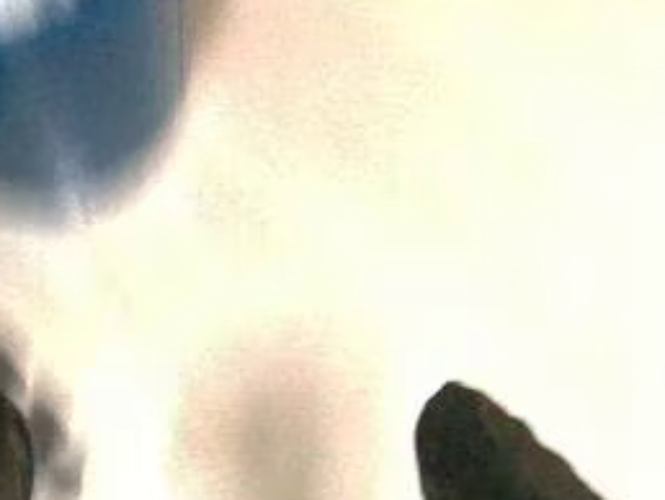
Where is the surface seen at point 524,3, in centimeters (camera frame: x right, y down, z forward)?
(16.5, -21.7, 97.8)

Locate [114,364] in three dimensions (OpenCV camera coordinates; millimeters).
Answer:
(-170, 90, 808)

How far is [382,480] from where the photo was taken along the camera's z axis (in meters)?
0.78

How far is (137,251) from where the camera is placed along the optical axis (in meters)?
0.85

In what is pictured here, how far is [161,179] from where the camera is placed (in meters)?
0.88

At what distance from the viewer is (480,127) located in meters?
0.92

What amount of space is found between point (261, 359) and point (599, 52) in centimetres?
40.5

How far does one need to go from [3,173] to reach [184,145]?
165 mm

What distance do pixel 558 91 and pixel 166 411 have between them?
432 millimetres

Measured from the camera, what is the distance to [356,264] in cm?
86.2

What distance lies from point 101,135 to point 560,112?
0.39m

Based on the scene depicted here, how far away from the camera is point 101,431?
78.4 cm

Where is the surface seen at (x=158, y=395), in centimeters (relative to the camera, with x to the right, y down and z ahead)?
(-13.4, 11.2, 79.9)

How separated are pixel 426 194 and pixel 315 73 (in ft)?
0.48

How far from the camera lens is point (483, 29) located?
0.96 metres

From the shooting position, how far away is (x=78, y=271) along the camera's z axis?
33.04 inches

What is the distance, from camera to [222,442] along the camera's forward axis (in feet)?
2.58

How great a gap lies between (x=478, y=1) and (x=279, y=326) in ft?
1.17
